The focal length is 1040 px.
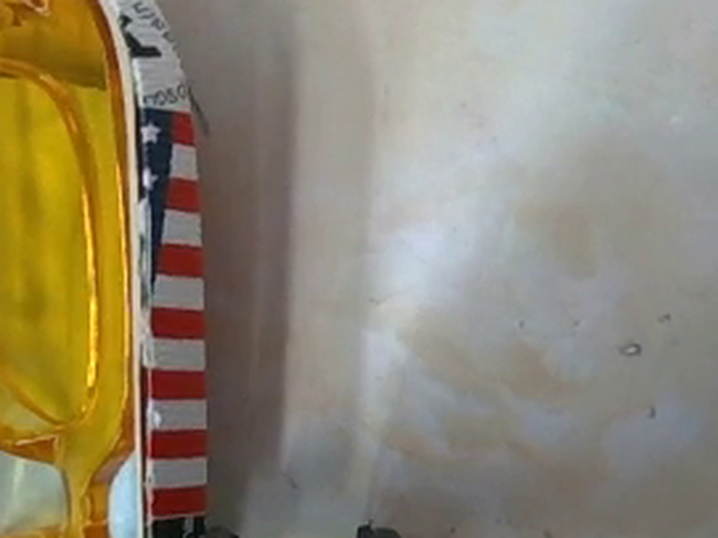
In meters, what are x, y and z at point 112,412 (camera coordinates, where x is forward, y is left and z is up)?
(0.134, 0.032, -0.019)

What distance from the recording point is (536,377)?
133mm

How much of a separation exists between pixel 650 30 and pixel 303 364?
0.06 meters

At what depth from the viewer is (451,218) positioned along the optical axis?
13.4cm

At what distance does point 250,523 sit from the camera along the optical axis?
15.6 cm

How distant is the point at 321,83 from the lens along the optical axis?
13.8 centimetres

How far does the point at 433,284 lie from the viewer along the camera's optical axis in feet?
0.45

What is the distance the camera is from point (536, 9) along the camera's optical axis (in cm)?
12.5

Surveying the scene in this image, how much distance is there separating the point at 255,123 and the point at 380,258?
2.5cm

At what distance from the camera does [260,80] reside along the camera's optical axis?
14.1cm

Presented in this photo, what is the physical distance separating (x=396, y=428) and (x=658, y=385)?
0.118ft

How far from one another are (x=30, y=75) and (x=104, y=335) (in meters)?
0.03

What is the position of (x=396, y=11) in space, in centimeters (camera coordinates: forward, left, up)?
(13.2, -0.4, 3.1)

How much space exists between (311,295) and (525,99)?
0.129 feet

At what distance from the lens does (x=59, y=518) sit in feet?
0.45

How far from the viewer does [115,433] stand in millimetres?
134

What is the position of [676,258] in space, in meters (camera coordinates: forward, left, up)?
(0.123, -0.037, 0.001)

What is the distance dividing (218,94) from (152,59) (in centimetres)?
2.3
